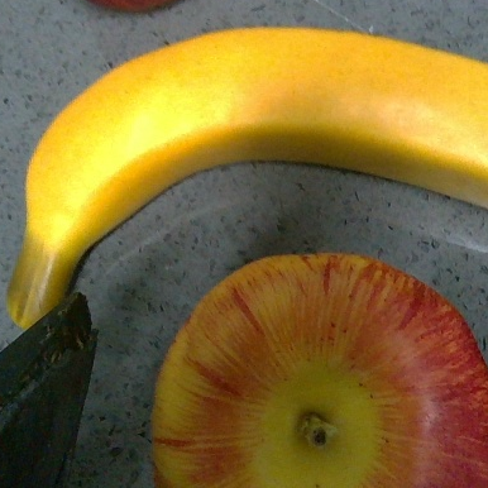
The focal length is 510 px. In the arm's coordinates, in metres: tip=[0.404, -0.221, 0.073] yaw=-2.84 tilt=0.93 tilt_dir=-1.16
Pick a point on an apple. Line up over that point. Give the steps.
Apple: pixel (323, 371)
Going straight down, the gripper lands at: (289, 298)
Error right in the image ~ 0.006 m
Error up in the image ~ -0.014 m
Image right, in the arm's axes = (cos(yaw), sin(yaw)) = (cos(-2.84), sin(-2.84)) = (-0.955, -0.297)
Image up, in the arm's axes = (-sin(yaw), cos(yaw)) = (0.297, -0.955)
Move = error right * image right + error up * image up = 0.006 * (-0.955, -0.297) + (-0.014) * (0.297, -0.955) = (-0.010, 0.012) m
Goal = tip + move = (0.404, -0.221) + (-0.010, 0.012) = (0.394, -0.209) m
Distance to move = sqrt((-0.010)**2 + 0.012**2) = 0.016 m
Lined up before the move (within 0.02 m)? 0.016 < 0.02, so yes
